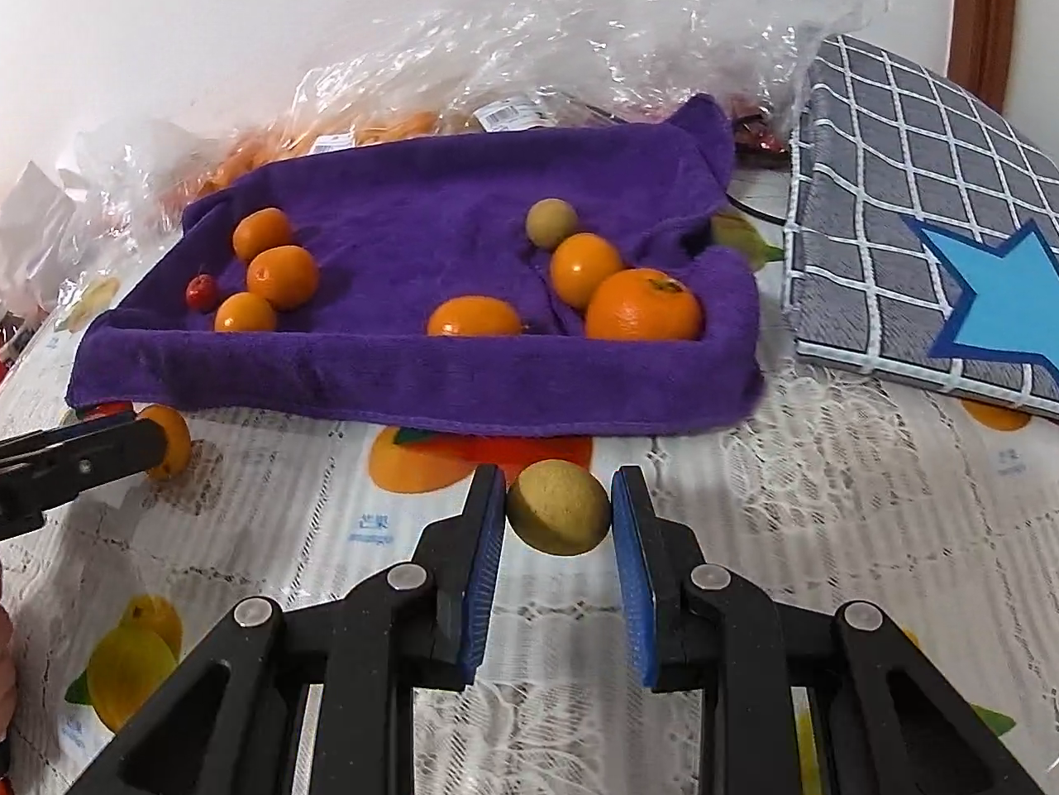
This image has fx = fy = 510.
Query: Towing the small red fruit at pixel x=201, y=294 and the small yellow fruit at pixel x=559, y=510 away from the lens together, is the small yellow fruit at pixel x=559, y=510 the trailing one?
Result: yes
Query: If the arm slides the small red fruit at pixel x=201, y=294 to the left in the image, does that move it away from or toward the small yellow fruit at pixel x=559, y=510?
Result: away from
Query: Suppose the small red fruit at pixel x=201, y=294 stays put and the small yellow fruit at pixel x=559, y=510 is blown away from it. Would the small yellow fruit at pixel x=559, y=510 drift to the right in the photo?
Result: yes
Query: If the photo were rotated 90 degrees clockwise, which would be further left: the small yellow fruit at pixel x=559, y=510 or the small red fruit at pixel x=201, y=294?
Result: the small yellow fruit
